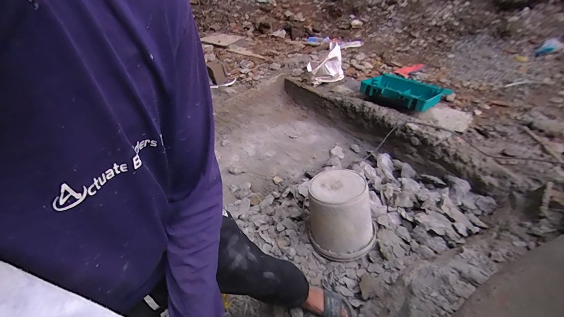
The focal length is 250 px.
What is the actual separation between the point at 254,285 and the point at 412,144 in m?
1.354

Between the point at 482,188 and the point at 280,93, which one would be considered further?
the point at 280,93

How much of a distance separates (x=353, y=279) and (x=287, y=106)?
168.5 centimetres

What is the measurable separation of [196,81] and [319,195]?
0.866 m

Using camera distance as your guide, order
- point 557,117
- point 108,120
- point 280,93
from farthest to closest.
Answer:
point 280,93, point 557,117, point 108,120

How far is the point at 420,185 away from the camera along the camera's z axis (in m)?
1.406

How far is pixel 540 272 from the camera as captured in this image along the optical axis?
37.7 centimetres

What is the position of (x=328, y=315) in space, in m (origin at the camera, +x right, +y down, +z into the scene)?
(0.184, 0.613, 0.978)

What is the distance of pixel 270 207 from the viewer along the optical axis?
1499mm

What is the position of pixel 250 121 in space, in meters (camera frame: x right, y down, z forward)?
(-0.282, -0.330, 2.221)

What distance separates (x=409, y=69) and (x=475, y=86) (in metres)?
0.652

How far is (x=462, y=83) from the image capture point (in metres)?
2.032

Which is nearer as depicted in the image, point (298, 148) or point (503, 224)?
point (503, 224)

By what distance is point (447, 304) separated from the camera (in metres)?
0.815

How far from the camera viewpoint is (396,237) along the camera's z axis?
1.215 metres

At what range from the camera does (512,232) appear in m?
1.016

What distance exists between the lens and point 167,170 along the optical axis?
0.301 metres

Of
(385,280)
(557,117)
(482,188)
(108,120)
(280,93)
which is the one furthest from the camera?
(280,93)

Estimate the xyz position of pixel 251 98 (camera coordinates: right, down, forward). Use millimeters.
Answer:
(-260, -519, 2161)

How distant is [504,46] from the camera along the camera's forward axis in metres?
2.124

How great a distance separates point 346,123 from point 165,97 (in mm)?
1880

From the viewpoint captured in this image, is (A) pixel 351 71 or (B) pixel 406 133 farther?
(A) pixel 351 71

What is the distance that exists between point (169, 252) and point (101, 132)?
9.88 inches
